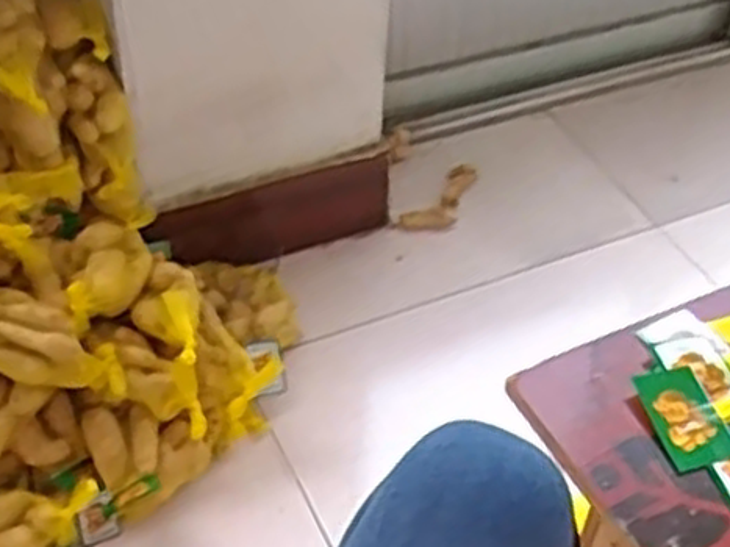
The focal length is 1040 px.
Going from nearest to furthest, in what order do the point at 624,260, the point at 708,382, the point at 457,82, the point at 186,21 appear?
the point at 708,382 < the point at 186,21 < the point at 624,260 < the point at 457,82

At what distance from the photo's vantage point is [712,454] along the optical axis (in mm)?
550

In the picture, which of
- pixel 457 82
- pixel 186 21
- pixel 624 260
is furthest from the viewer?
pixel 457 82

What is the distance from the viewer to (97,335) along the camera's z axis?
3.329 ft

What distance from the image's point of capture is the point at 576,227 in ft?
4.557

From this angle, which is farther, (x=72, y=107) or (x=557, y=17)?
(x=557, y=17)

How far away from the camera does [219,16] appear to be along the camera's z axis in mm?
1114

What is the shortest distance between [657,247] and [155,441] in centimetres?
73.4

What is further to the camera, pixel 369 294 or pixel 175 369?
pixel 369 294

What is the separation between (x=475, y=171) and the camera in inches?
56.31

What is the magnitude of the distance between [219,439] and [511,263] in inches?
18.43

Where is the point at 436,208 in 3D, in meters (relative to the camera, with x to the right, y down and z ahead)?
(0.095, -0.086, 1.369)

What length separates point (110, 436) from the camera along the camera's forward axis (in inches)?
40.16

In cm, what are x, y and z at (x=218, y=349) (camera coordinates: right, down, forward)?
(-14.8, 7.7, 105.5)

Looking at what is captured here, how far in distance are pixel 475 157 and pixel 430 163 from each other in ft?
0.216

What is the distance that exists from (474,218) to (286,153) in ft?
0.945

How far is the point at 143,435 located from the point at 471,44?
781mm

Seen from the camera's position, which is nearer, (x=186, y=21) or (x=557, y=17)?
(x=186, y=21)

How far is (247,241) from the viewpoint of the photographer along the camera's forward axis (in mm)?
1262

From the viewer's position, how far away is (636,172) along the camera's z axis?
1488 millimetres

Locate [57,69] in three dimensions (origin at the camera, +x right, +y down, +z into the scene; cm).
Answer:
(-30.4, -20.2, 104.0)

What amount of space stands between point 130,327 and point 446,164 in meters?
0.564

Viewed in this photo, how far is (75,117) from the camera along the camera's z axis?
1055 mm
